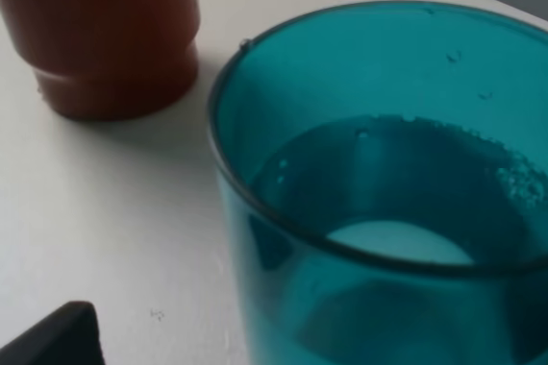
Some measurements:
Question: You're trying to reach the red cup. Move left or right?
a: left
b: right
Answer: a: left

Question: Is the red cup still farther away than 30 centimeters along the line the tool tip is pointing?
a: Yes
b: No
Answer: b: No

